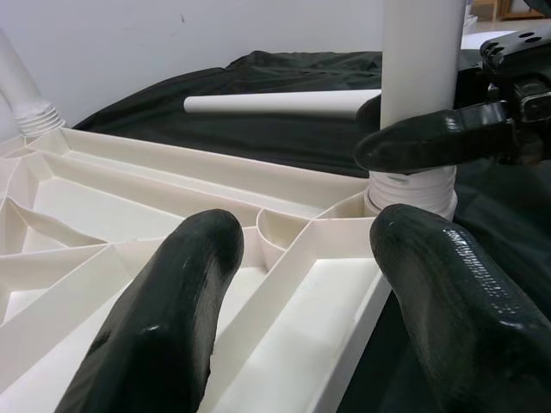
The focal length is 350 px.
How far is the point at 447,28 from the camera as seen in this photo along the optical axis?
0.561 feet

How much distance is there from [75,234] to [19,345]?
0.101 m

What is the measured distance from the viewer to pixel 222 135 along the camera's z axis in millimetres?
420

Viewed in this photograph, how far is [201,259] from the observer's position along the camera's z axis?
7.2 centimetres

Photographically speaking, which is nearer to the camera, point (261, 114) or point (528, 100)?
point (528, 100)

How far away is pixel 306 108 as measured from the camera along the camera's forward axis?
0.418m

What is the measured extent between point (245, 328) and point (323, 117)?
12.09 inches

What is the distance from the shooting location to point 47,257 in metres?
0.224

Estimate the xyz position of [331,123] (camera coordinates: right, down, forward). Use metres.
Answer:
(0.056, -0.097, 0.402)

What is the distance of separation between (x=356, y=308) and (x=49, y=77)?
49.2 cm

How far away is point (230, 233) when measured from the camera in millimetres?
91

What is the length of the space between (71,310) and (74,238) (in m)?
0.082

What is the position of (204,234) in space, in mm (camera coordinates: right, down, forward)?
(-18, 6, 81)

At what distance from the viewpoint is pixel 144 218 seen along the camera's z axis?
270mm

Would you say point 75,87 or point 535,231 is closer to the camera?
point 535,231

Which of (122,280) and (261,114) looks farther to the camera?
(261,114)

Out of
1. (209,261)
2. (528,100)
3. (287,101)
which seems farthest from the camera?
(287,101)

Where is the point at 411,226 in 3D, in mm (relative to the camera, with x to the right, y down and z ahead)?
(30, 4, 79)

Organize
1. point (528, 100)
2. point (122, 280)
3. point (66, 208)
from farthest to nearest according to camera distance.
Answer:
point (66, 208) → point (122, 280) → point (528, 100)

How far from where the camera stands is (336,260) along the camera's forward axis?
0.671 ft

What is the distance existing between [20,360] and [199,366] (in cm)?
16.1

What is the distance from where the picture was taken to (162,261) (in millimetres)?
69

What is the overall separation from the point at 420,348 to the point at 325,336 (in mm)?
93
